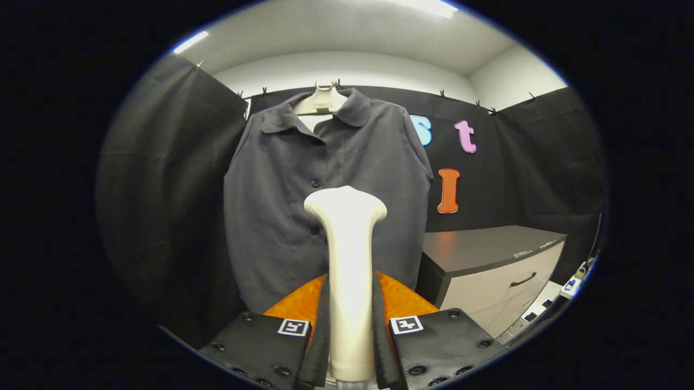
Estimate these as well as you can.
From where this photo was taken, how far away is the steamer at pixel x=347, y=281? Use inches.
roughly 4.3 in
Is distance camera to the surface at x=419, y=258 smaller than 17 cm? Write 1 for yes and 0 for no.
0
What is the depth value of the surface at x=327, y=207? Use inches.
roughly 6.1 in
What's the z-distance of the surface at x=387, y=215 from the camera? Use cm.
roughly 33.2 cm
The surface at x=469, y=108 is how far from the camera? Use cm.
roughly 103.9 cm
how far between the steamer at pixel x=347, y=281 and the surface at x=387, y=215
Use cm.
roughly 23.6 cm
